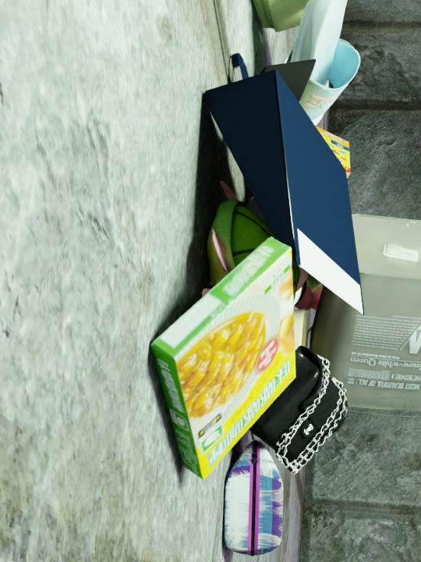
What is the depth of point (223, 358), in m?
0.558
